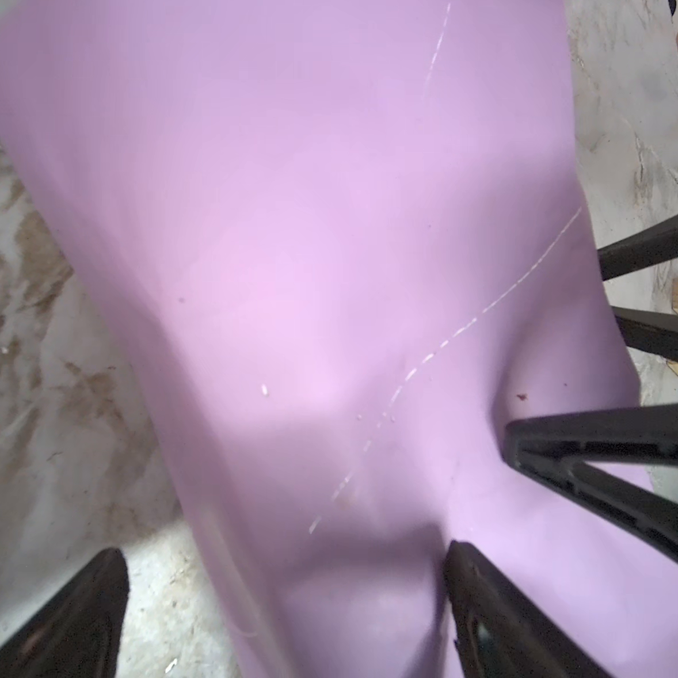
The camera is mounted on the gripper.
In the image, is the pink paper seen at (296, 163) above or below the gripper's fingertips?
In the image, the pink paper seen at (296, 163) is above the gripper's fingertips.
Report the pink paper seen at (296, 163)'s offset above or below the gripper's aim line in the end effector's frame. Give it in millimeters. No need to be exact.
Nudge it 85 millimetres up.
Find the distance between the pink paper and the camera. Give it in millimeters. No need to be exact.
It's 71 millimetres away.
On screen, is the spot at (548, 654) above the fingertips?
No.
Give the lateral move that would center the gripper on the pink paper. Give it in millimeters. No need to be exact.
It's 3 millimetres to the right.
